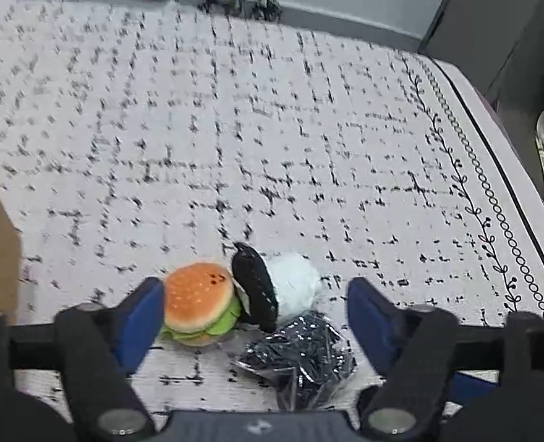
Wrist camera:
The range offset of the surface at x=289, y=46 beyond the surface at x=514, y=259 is 4.8 inches.
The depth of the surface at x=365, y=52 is 22.4 inches.
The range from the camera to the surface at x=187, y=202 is 14.0 inches.
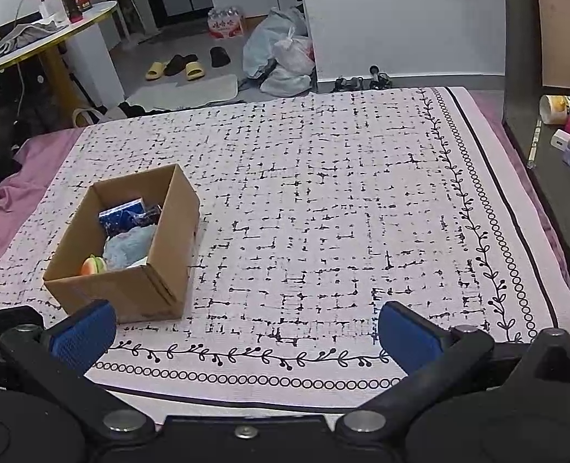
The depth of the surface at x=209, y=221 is 24.4 inches.
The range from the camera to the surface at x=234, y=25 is 101.8 inches.
